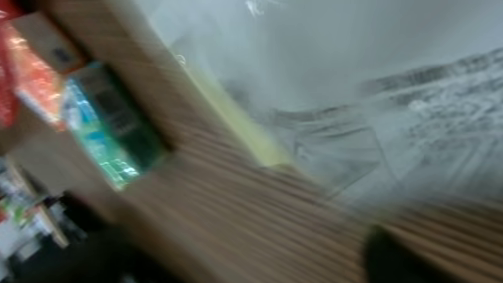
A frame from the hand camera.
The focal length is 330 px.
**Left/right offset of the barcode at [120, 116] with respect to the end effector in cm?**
left 7.6 centimeters

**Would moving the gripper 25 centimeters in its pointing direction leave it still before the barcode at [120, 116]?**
no

